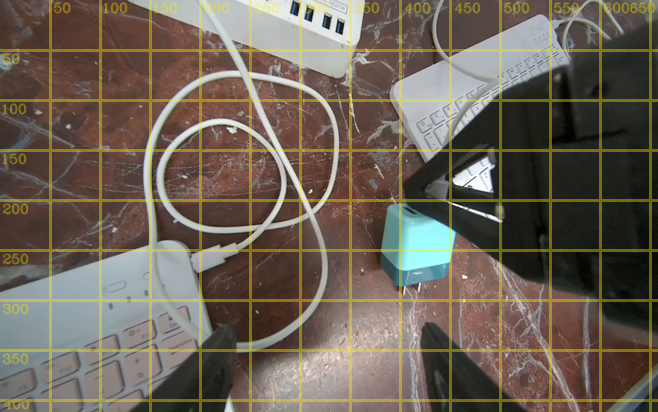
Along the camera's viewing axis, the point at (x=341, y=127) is 17.9 centimeters out.
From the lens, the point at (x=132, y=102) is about 14.3 centimeters away.
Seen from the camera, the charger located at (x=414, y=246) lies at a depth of 14.1 centimeters.
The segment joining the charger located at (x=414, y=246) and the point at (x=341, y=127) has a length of 9.8 centimeters.
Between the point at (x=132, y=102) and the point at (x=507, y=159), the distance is 20.0 centimeters.
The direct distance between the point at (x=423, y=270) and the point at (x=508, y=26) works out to 28.9 centimeters.
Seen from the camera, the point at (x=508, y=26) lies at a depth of 25.8 centimeters.
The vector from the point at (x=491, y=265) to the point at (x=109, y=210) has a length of 27.4 centimeters.
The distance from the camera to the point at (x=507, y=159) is 8.4 centimeters.
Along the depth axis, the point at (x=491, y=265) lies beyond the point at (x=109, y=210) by 6.5 centimeters.
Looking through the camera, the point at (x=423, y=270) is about 14.9 centimeters away.
